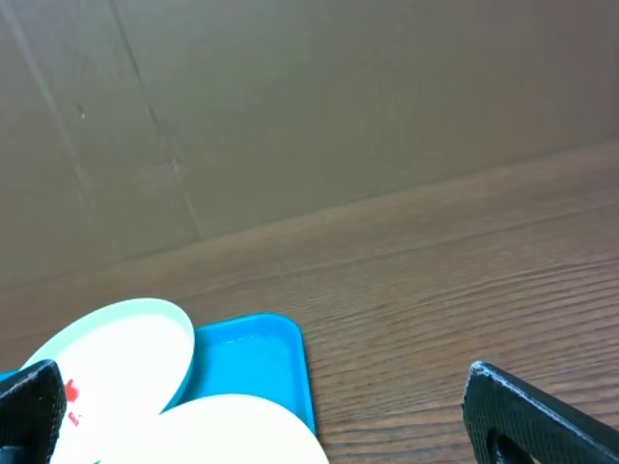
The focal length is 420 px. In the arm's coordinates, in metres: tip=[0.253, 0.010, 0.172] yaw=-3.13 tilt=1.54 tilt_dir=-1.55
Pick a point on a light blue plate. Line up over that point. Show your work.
Light blue plate: pixel (117, 355)
Going straight down, the gripper lands: below the picture
Offset right in the picture: about -0.204 m
Offset up in the picture: about 0.249 m
Picture right, in the arm's axes = (cos(yaw), sin(yaw)) = (cos(-3.13), sin(-3.13)) = (-1.000, -0.012)
Picture up, in the arm's axes = (-sin(yaw), cos(yaw)) = (0.012, -1.000)
Move = offset right * picture right + offset up * picture up = -0.204 * (-1.000, -0.012) + 0.249 * (0.012, -1.000) = (0.207, -0.247) m
New position = tip + move = (0.253, 0.010) + (0.207, -0.247) = (0.460, -0.237) m
Distance to move = sqrt(0.207^2 + (-0.247)^2) = 0.322 m
Lined up before the move (within 0.02 m)? 0.322 >= 0.02, so no
